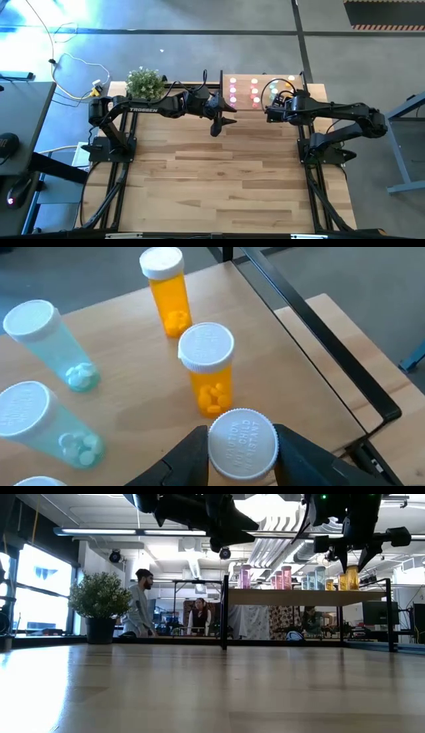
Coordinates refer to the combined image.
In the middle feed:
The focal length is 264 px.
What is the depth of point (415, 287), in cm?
158.1
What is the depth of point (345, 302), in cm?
152.9
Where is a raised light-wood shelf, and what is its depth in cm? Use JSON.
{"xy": [274, 378], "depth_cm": 18.7}
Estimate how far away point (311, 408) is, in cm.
17.4
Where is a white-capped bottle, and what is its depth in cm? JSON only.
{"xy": [244, 444], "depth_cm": 9.8}
